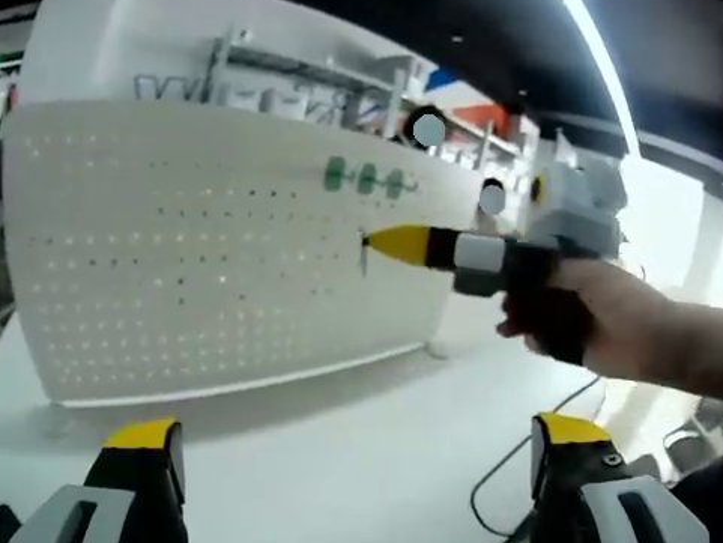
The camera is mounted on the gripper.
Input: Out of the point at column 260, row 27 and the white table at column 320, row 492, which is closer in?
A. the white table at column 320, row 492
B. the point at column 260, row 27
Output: A
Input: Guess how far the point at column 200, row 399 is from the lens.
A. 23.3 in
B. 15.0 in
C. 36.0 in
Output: B
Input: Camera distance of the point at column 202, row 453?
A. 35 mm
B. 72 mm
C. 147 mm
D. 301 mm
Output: D
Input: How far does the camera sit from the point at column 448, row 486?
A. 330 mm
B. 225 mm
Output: A
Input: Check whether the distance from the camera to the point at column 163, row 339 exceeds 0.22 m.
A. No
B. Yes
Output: B
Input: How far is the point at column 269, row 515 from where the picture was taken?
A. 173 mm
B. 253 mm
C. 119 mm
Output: B
